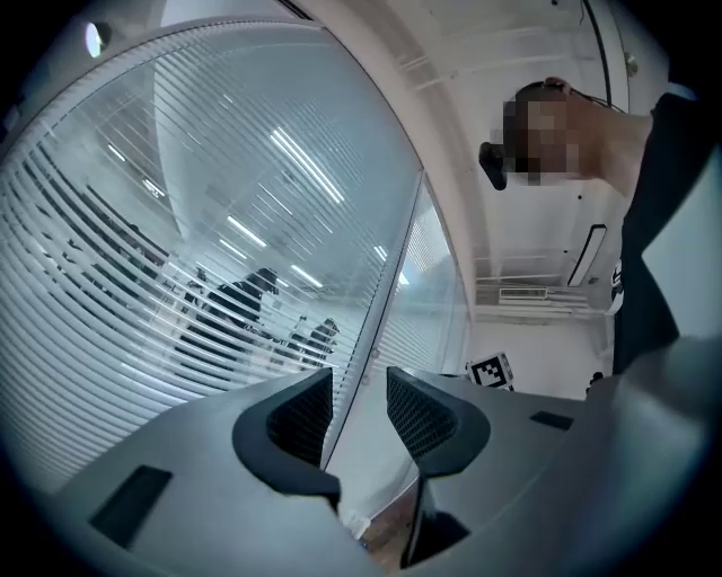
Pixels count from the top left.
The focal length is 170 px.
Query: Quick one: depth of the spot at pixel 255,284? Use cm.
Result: ~29.2 cm
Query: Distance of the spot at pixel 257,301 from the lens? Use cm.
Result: ~29.4 cm
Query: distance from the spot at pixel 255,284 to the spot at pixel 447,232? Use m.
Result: ~1.471 m
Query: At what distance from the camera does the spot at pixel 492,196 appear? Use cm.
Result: ~167.0 cm
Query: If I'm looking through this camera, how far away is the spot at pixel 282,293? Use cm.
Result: ~33.1 cm
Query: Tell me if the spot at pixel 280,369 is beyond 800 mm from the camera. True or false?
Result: false
